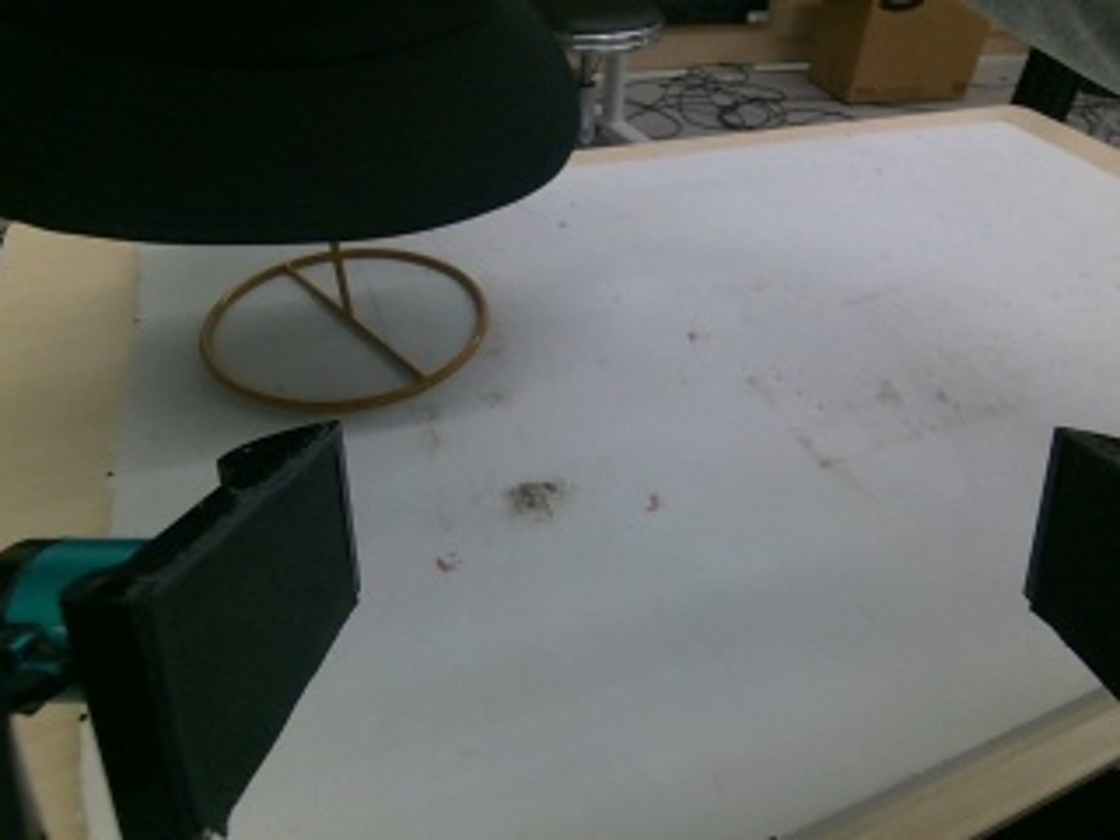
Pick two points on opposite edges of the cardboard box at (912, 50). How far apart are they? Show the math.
Actual size: about 57.2 cm
Edges: (813, 50), (981, 50)
Apparent size = 981 - 813 = 168 px
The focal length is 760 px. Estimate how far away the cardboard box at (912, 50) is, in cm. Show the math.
Distance = focal length * actual size / apparent size = 760 * 57.2 / 168 = 258.8 cm
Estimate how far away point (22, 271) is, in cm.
49.1
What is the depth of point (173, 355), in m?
0.417
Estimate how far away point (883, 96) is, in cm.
266.3
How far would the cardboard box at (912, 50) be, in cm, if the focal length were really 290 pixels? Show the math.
Distance = focal length * actual size / apparent size = 290 * 57.2 / 168 = 98.7 cm
